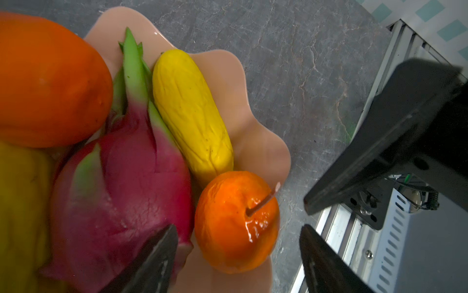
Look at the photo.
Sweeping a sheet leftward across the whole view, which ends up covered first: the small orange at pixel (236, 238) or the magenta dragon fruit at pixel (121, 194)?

The small orange

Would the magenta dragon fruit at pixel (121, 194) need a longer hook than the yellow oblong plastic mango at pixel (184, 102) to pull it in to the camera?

No

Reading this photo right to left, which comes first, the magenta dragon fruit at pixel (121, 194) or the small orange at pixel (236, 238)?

The small orange

